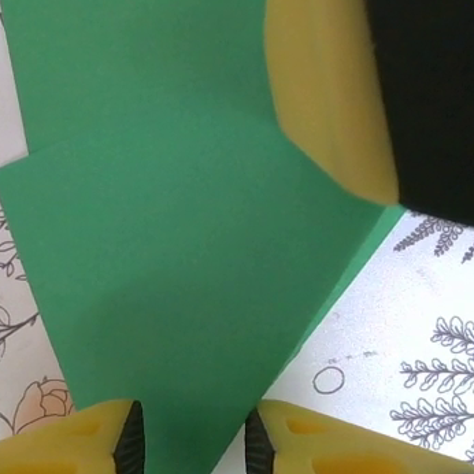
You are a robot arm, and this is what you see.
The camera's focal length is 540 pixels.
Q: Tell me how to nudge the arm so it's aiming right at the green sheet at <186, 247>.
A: Left 0.1cm, up 2.3cm
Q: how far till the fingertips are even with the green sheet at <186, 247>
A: 2.3cm
